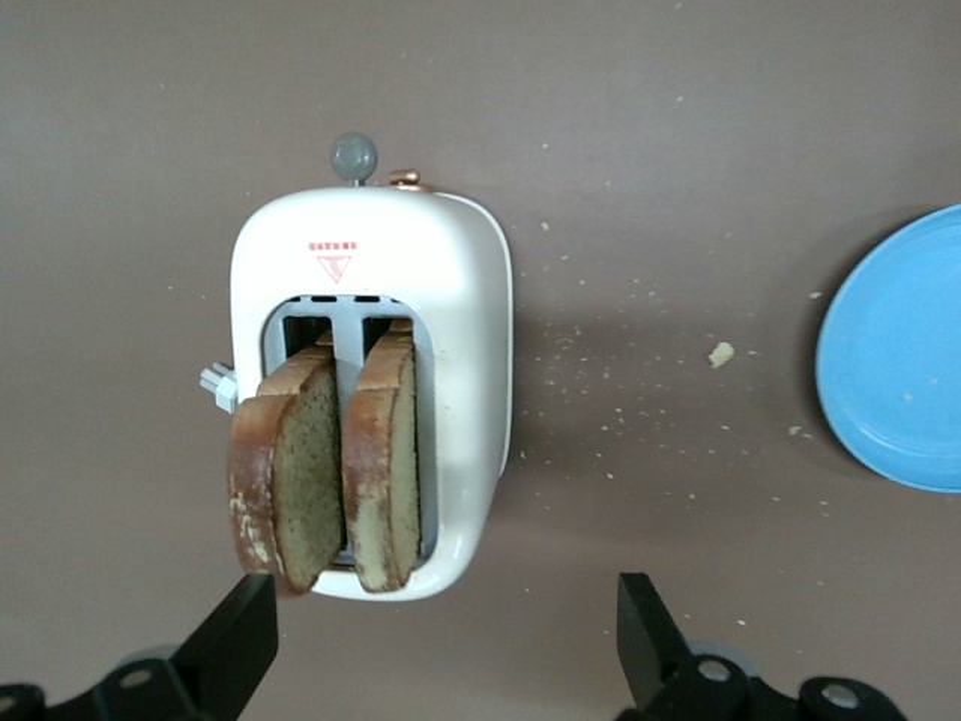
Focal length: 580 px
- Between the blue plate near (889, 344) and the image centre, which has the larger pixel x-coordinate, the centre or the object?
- the object
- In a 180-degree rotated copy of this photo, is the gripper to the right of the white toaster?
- no
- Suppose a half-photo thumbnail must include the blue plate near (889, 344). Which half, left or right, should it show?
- right
